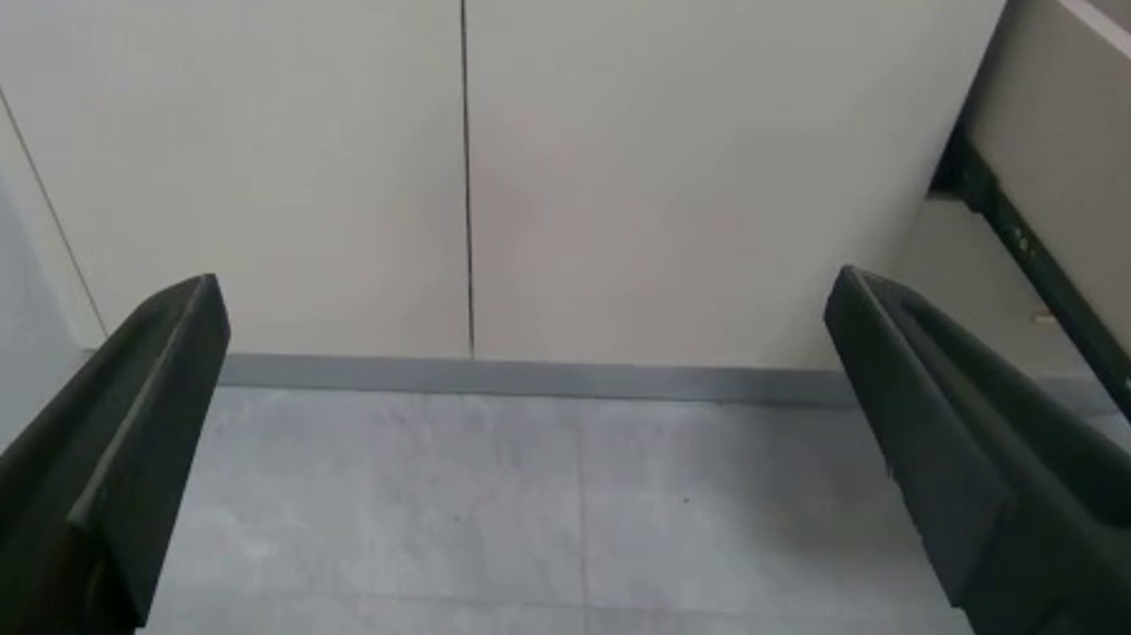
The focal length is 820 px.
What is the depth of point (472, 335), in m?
0.91
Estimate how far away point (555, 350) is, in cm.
91.5
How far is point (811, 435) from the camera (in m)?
0.98
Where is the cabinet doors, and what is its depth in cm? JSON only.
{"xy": [475, 99], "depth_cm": 70.5}
